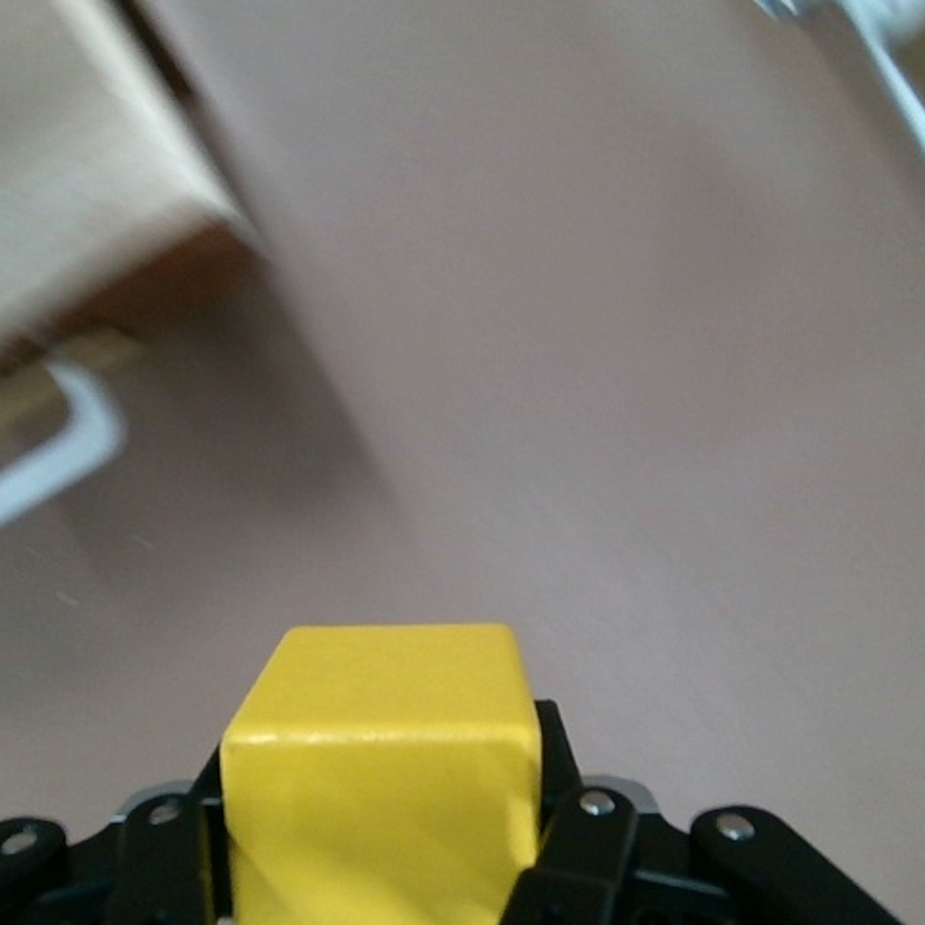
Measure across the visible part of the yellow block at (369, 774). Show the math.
True size ≈ 5.0 cm
Opposite edges: (222, 774), (540, 774)
Size in the image = 540 - 222 = 318 px
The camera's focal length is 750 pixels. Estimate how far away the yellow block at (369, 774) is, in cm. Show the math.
Depth = focal length * true size / size in the image = 750 * 5.0 / 318 = 11.8 cm
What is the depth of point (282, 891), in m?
0.12
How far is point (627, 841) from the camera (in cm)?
10.5
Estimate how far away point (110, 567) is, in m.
0.42
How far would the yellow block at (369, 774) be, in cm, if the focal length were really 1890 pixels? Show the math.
Depth = focal length * true size / size in the image = 1890 * 5.0 / 318 = 29.7 cm
